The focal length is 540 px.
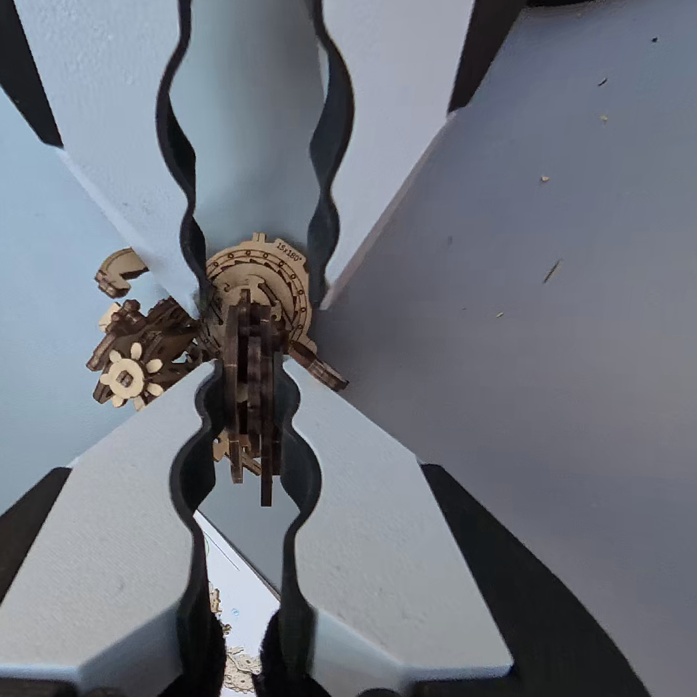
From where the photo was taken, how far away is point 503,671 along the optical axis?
0.209 feet

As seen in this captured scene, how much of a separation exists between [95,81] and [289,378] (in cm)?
6.7

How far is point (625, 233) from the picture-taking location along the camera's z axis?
0.19 metres

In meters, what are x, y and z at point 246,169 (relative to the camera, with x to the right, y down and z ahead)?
(-0.037, -0.058, 0.185)

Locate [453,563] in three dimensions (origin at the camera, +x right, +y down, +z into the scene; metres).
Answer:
(0.014, 0.031, 0.077)

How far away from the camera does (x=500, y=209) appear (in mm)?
189

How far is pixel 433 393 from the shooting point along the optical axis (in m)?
0.21

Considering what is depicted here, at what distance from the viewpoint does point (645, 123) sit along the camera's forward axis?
7.15 inches

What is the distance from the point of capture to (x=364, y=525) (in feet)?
0.27

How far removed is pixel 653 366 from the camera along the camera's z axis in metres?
0.20

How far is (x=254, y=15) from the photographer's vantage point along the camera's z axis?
17.3cm

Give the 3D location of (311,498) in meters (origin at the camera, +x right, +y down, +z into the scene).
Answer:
(-0.008, 0.029, 0.098)

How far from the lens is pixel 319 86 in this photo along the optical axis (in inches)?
7.02
